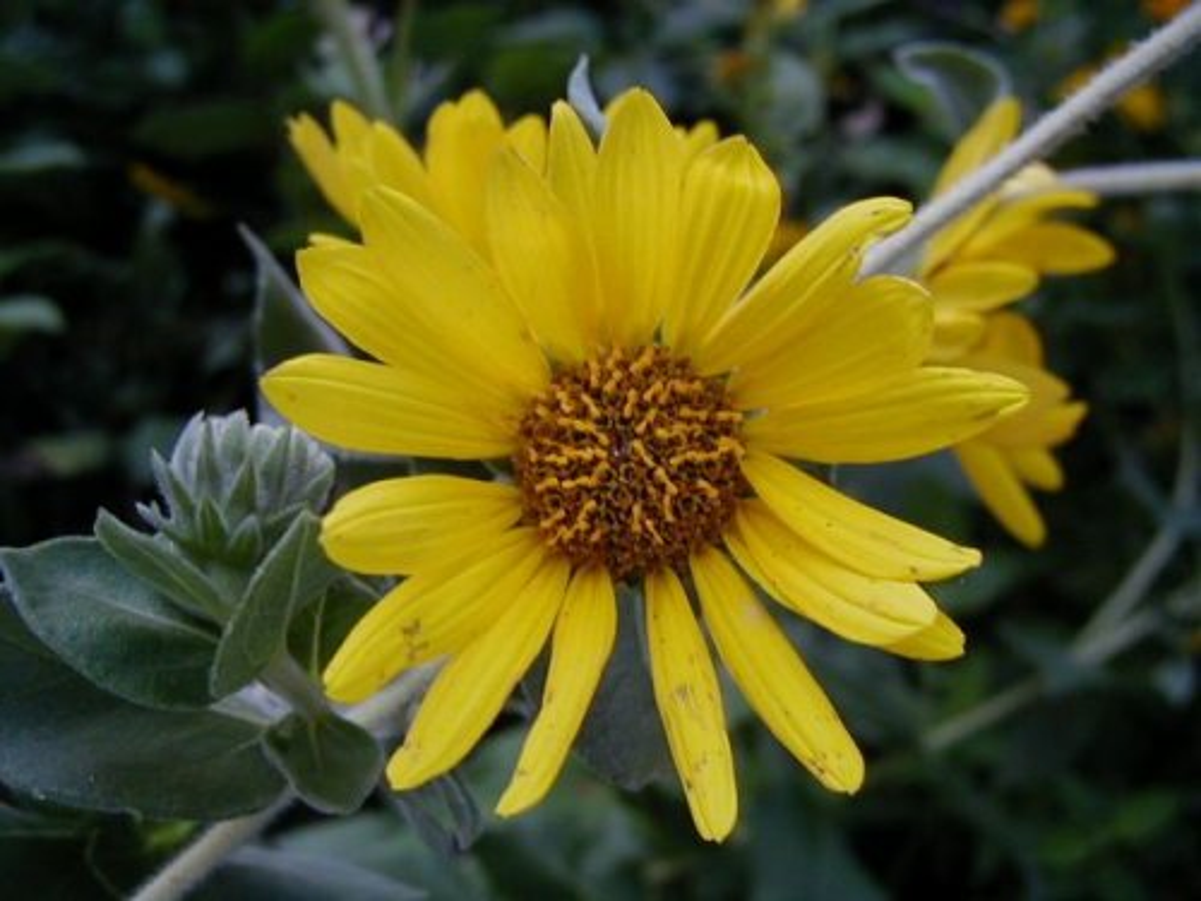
Q: how far away is the brown disc floret from the camera in this shot
a. 0.266 m
b. 0.146 m
A: a
Q: How far off is the yellow sunflower at (630, 450) from whoever took this picture?
a. 0.266 m
b. 0.513 m
A: a
Q: Need depth of the yellow petal at (889, 419) from the camera.
a. 0.247 m
b. 0.146 m
A: a
Q: Estimate the distance that separates the yellow petal at (889, 419) and the green leaf at (625, 712).
a. 0.077 m
b. 0.042 m
A: b
Q: Quick one: depth of point (998, 392)?
a. 0.138 m
b. 0.242 m
A: b
Q: The green leaf at (625, 712) is how far from the camera?
a. 0.126 m
b. 0.060 m
c. 0.262 m
d. 0.546 m
A: c
Q: In this picture, how far from the camera is the silvery green leaf at (162, 568)?
a. 0.147 m
b. 0.248 m
A: b
